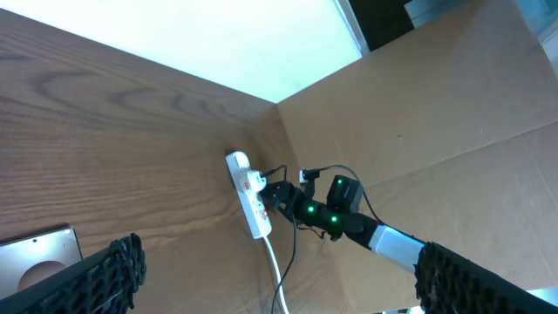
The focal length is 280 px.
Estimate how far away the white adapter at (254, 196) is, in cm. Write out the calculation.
Real span ≈ 20.4 cm
Edges: (239, 151), (268, 234)
Span in pixels = sqrt((268 - 239)^2 + (234 - 151)^2) = 88 px
Distance = focal length * real span / span in pixels = 280 * 20.4 / 88 = 64.9 cm
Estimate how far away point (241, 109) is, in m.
0.832
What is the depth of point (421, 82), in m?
0.857
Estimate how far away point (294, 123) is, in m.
1.054
